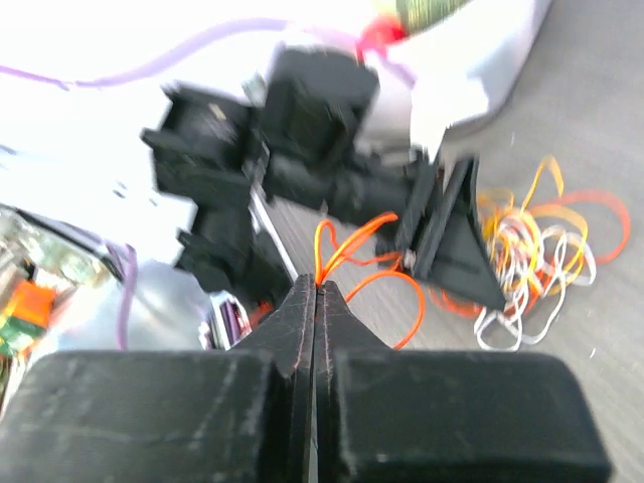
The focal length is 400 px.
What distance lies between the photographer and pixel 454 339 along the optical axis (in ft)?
1.132

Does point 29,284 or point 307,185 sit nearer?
point 307,185

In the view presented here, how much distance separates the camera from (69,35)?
0.512 metres

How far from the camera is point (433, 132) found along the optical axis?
0.972 feet

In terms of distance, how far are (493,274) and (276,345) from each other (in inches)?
9.99

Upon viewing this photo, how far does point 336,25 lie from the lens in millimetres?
567

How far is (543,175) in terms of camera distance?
0.381 metres

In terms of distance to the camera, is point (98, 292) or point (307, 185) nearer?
point (307, 185)

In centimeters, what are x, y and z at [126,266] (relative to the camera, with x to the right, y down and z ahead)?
(-34.9, 4.4, 69.4)

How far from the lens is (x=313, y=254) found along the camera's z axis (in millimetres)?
487

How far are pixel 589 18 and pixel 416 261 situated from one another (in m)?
0.406

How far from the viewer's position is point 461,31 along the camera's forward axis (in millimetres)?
346

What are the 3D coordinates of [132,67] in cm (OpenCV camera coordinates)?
(-27.6, -25.0, 56.4)

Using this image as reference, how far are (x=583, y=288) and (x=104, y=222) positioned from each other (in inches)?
16.20

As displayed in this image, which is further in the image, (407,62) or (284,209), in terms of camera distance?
(284,209)

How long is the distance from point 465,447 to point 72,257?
32.54 inches

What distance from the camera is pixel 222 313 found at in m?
0.518
